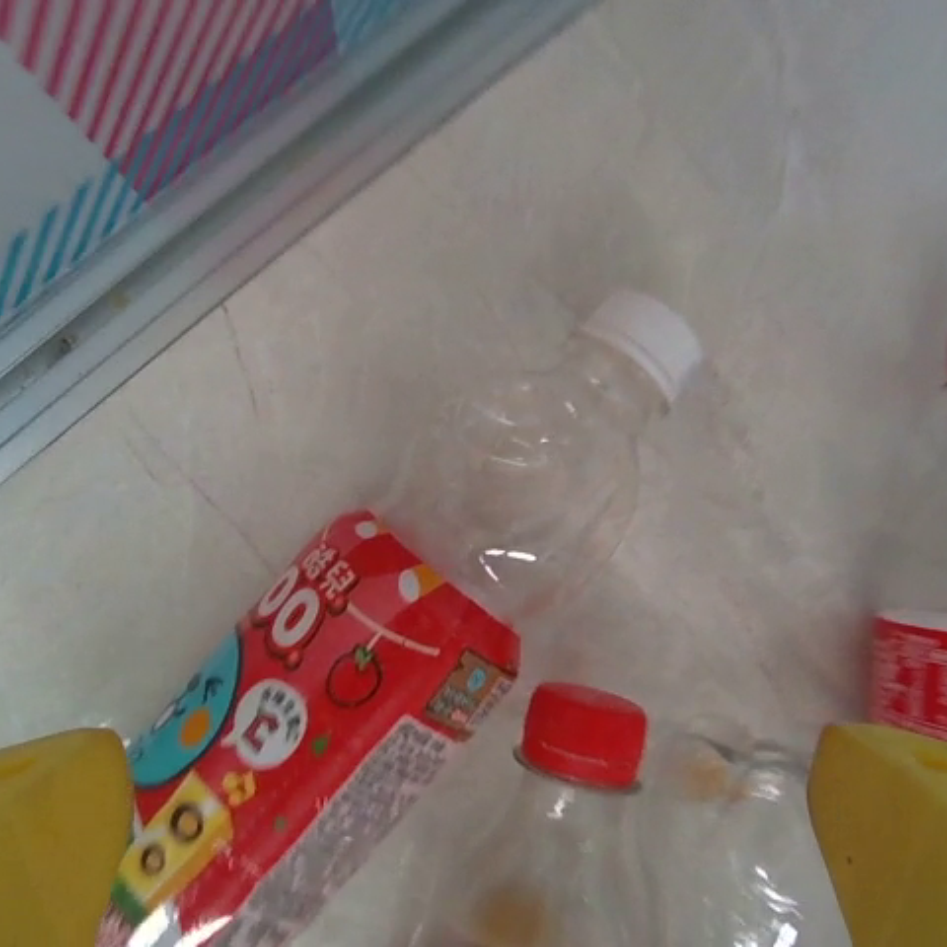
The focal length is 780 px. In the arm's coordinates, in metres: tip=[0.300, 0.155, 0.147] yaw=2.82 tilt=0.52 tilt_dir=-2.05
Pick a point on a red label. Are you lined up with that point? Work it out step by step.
Red label: pixel (437, 654)
Going straight down, the gripper lands at: (435, 664)
Offset right in the image ≈ 0.000 m
Offset up in the image ≈ 0.002 m
Image right, in the arm's axes = (cos(yaw), sin(yaw)) = (cos(2.82), sin(2.82)) = (-0.949, 0.316)
Image up, in the arm's axes = (-sin(yaw), cos(yaw)) = (-0.316, -0.949)
Move = offset right × image right + offset up × image up = 0.000 × (-0.949, 0.316) + 0.002 × (-0.316, -0.949) = (-0.001, -0.002) m
New position = tip + move = (0.300, 0.155) + (-0.001, -0.002) = (0.299, 0.153) m
Length of the move = √((-0.001)² + (-0.002)²) = 0.002 m
Lined up (within 0.02 m)? 0.002 < 0.02, so yes
